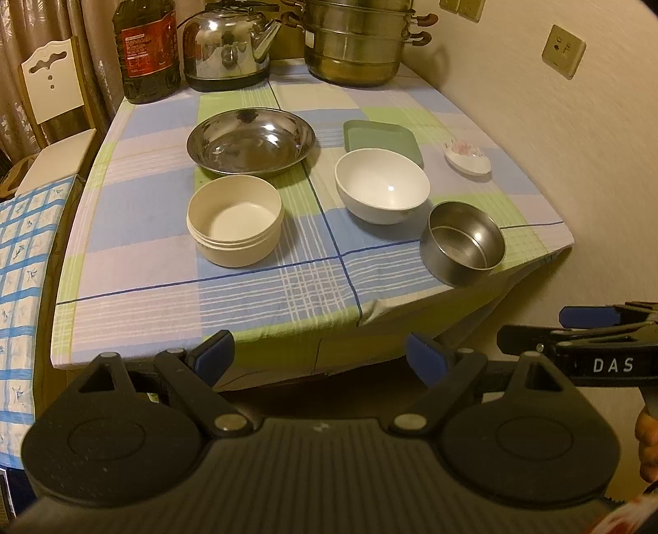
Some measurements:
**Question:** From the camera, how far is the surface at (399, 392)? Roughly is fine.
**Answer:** about 97 centimetres

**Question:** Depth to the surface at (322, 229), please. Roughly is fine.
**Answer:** about 41 centimetres

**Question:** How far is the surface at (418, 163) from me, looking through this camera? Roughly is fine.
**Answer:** about 51 centimetres

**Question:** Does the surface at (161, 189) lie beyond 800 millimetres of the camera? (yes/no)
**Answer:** no

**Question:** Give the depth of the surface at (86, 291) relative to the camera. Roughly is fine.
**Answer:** about 31 centimetres

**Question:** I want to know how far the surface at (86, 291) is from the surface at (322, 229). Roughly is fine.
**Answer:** about 33 centimetres

